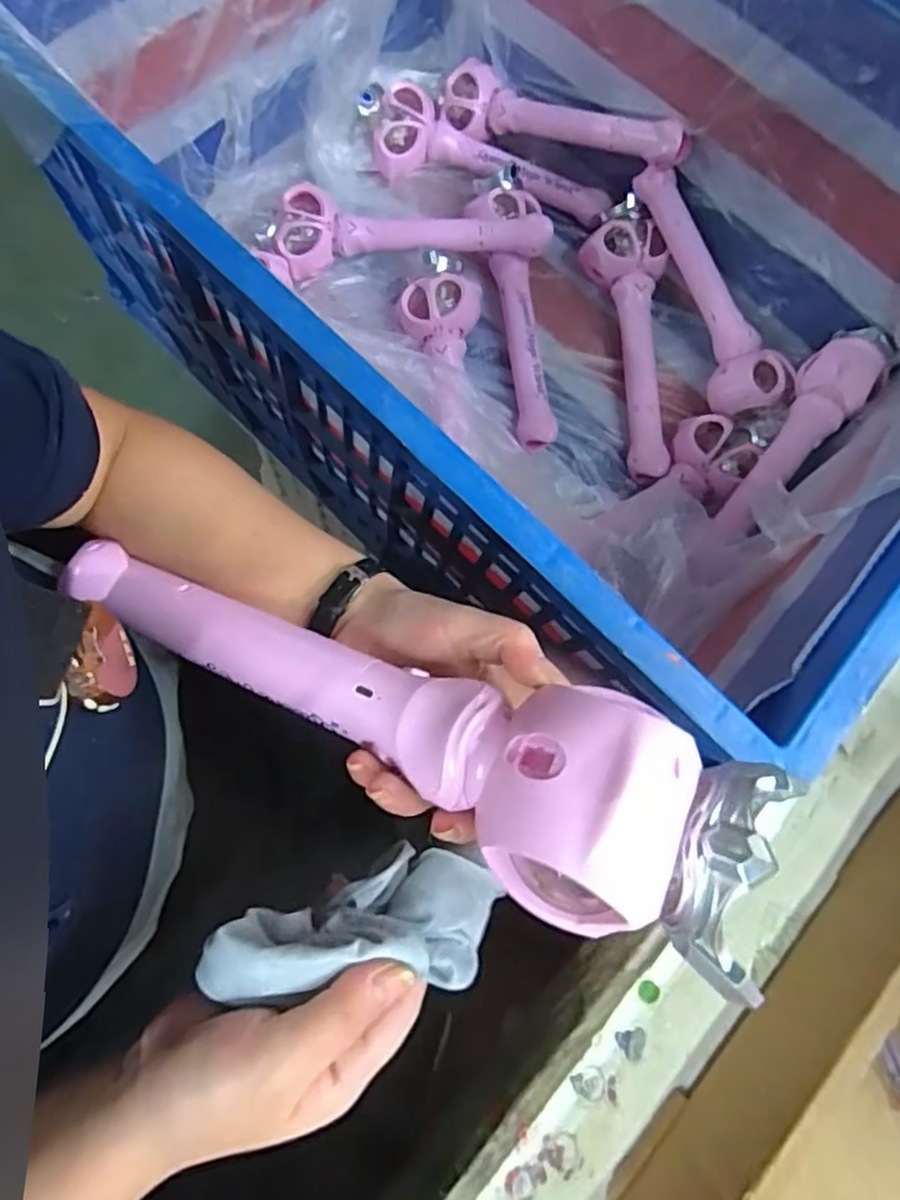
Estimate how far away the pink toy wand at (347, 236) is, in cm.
83.5
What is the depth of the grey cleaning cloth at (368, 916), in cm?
27.8
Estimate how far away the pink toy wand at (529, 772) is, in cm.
29.7
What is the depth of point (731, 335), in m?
0.787
